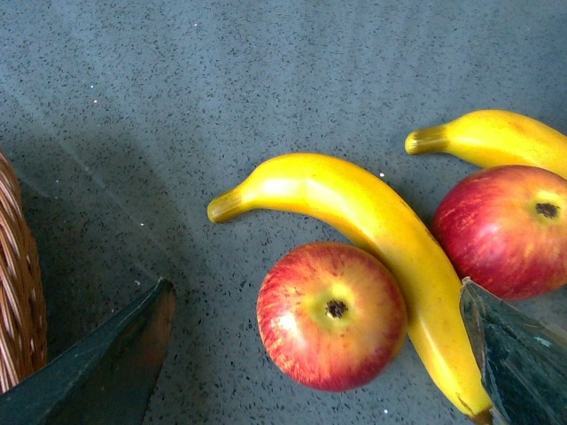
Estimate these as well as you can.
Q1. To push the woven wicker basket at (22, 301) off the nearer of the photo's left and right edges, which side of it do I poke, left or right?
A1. Right.

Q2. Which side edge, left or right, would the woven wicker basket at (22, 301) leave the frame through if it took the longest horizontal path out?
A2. Right.

